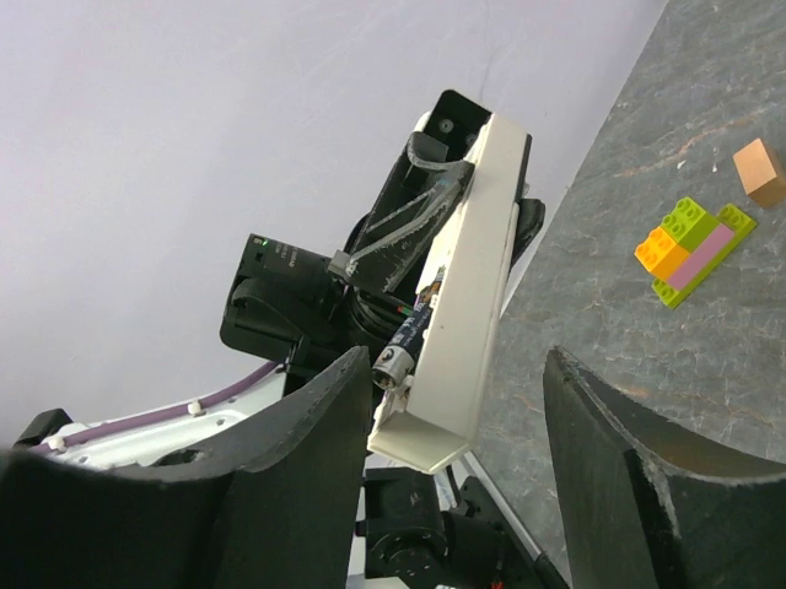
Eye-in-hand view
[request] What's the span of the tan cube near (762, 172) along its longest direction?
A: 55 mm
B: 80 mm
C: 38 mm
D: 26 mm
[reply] A
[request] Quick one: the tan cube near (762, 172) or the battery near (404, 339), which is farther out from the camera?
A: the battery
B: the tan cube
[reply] B
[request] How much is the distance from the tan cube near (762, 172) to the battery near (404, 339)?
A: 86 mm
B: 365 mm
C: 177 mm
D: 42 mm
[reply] B
